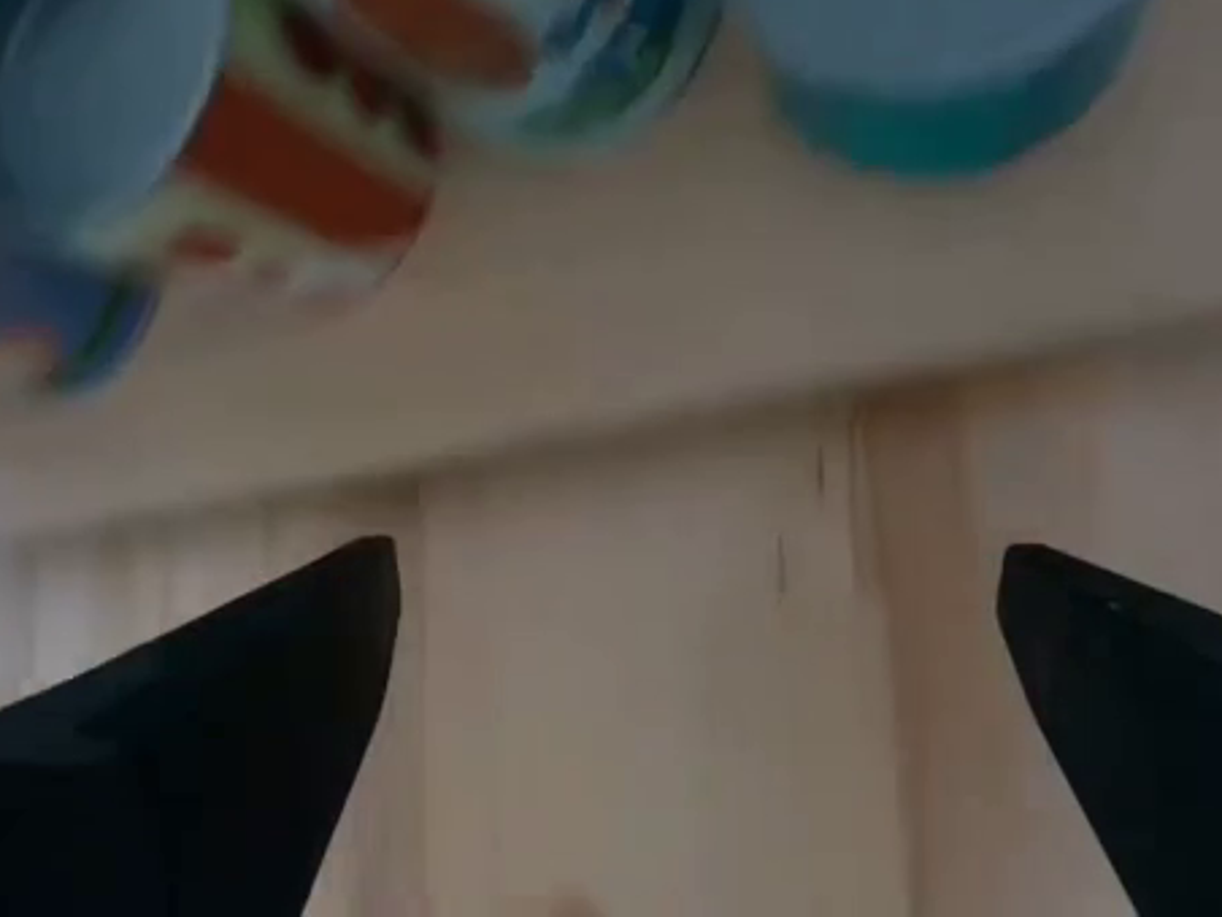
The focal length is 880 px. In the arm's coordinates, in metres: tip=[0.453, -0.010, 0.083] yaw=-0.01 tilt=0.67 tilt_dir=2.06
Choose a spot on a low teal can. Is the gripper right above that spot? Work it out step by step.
Low teal can: pixel (944, 47)
Going straight down, the gripper lands at: (832, 610)
Offset right in the image ≈ 0.032 m
Offset up in the image ≈ 0.072 m
Image right, in the arm's axes = (cos(yaw), sin(yaw)) = (cos(-0.01), sin(-0.01)) = (1.000, -0.010)
Image up, in the arm's axes = (-sin(yaw), cos(yaw)) = (0.010, 1.000)
Move = offset right · image right + offset up · image up = 0.032 · (1.000, -0.010) + 0.072 · (0.010, 1.000) = (0.033, 0.072) m
Target = tip + move = (0.453, -0.010) + (0.033, 0.072) = (0.486, 0.062) m
Length of the move = √(0.033² + 0.072²) = 0.079 m
Lined up (within 0.02 m)? 0.079 ≥ 0.02, so no
